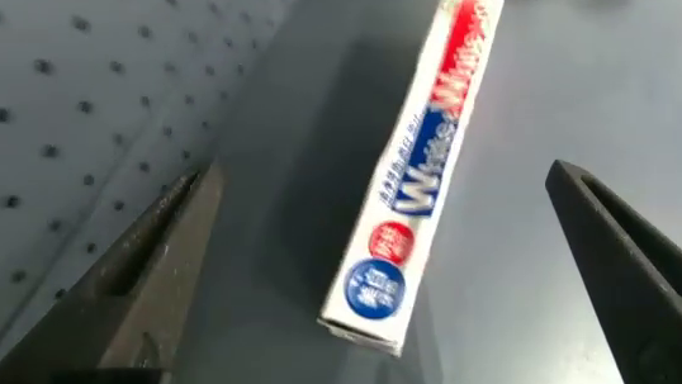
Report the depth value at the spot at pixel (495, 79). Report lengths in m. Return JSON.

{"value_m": 0.245}

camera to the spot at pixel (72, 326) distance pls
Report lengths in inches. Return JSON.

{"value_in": 2.8}

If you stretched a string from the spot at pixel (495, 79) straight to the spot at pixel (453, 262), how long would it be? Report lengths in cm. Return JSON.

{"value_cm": 12.2}

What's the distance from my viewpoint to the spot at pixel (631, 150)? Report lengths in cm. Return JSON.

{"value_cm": 21.7}

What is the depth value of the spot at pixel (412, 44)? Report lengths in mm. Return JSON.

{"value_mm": 263}

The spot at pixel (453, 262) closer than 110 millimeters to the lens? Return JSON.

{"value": false}

